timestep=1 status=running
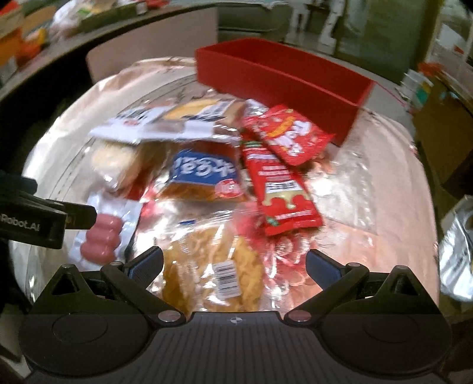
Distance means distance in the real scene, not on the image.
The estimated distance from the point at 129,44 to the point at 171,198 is 42.8cm.
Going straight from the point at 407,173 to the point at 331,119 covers 15.1cm.
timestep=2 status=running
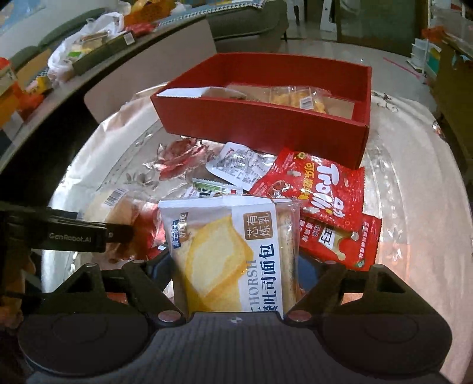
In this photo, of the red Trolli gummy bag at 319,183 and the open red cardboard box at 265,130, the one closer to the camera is the red Trolli gummy bag.
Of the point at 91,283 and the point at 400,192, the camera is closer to the point at 91,283.
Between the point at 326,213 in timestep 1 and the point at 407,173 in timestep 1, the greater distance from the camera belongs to the point at 407,173 in timestep 1.
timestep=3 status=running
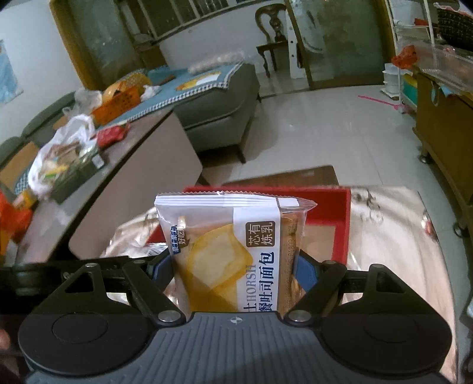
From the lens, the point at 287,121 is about 120.7cm away.
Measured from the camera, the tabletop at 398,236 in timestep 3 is 25.0cm away.
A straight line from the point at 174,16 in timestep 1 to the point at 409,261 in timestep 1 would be 71.5cm long.
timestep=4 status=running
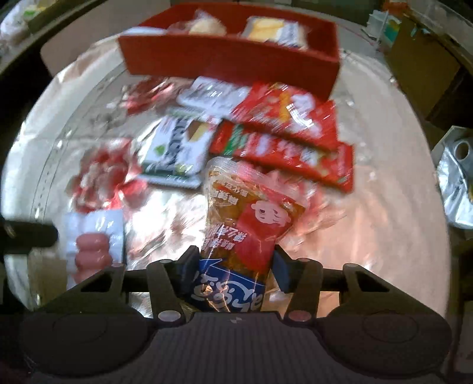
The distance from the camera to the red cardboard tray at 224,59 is 20.5cm.
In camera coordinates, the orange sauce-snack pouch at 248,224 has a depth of 13.1cm.
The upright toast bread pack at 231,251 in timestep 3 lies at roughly 11.4cm from the camera.
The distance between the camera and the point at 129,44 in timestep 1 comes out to 35.8cm.
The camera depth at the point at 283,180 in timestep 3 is 47.2cm.
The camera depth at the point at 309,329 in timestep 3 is 4.9cm.
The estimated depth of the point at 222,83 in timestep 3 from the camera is 73.3cm.
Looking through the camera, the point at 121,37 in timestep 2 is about 39.0cm away.
